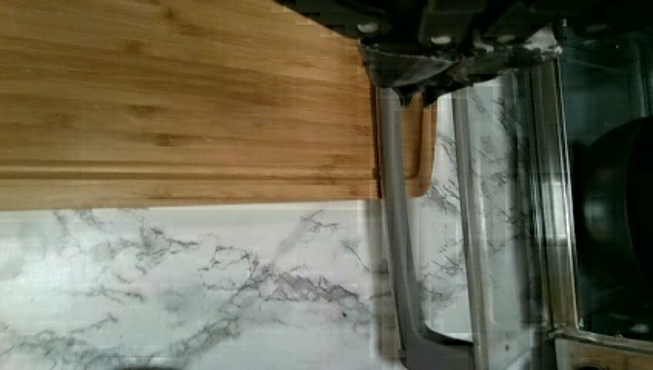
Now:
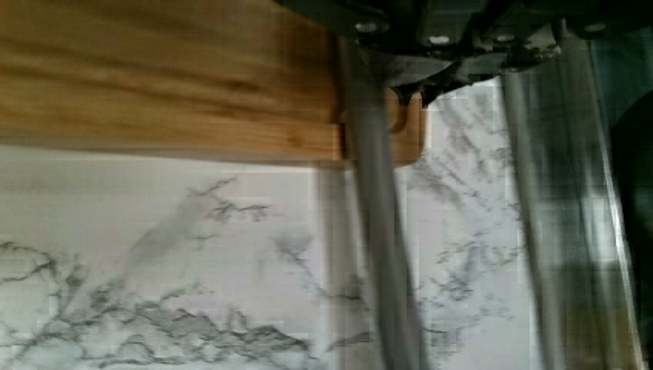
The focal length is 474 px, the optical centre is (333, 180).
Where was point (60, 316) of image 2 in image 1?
[251, 278]
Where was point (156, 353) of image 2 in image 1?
[287, 295]
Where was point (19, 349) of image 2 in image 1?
[236, 291]
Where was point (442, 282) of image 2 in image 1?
[441, 264]
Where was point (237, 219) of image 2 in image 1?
[323, 231]
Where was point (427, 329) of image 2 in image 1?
[428, 290]
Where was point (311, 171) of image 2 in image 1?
[362, 202]
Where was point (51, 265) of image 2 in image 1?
[247, 256]
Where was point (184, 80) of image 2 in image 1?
[301, 169]
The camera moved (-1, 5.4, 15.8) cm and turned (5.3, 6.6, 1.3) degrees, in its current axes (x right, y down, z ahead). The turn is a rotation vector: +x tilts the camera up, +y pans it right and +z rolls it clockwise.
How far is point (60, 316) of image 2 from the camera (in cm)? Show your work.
In image 1: (251, 278)
Lens distortion: small
With the camera's turn undone = (251, 278) rotated by (-5.3, -6.6, -1.3) degrees = (193, 331)
Disparity in x = 193 - 60 = 133 px
Pixels from centre = 193 - 333 = -140 px
Depth = (focal length * move right - pixels from centre * move ahead) / disparity = (474 * (-1) - (-140) * 15.8) / 133 = (-474 - (-2212)) / 133 = 1738 / 133 = 13.1 cm
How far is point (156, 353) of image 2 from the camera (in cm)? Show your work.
In image 1: (287, 295)
Lens distortion: small
With the camera's turn undone = (287, 295) rotated by (-5.3, -6.6, -1.3) degrees = (232, 347)
Disparity in x = 232 - 156 = 76 px
Pixels from centre = 232 - 333 = -101 px
Depth = (focal length * move right - pixels from centre * move ahead) / disparity = (474 * (-1) - (-101) * 15.8) / 76 = (-474 - (-1595.8)) / 76 = 1121.8 / 76 = 14.8 cm
